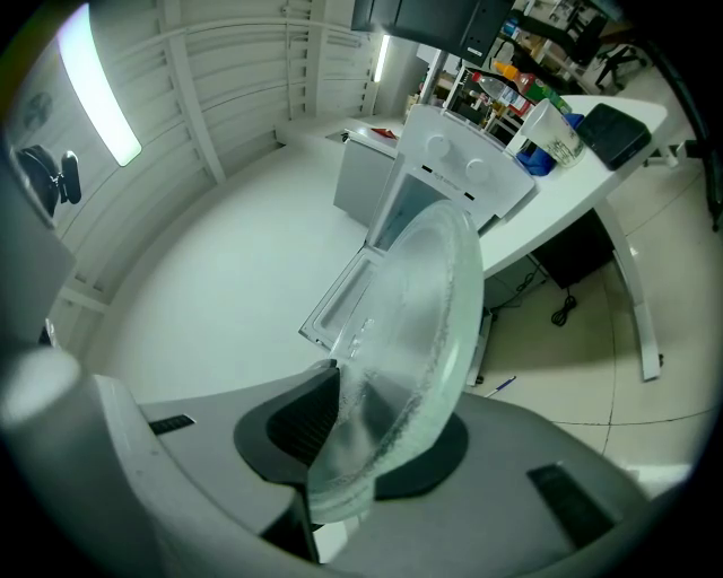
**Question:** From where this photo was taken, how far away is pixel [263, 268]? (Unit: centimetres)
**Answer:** 106.8 centimeters

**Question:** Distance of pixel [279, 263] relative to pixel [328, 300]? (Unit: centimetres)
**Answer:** 77.5 centimeters

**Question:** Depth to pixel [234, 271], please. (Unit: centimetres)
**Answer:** 102.7 centimeters

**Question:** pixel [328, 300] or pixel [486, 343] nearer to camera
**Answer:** pixel [328, 300]

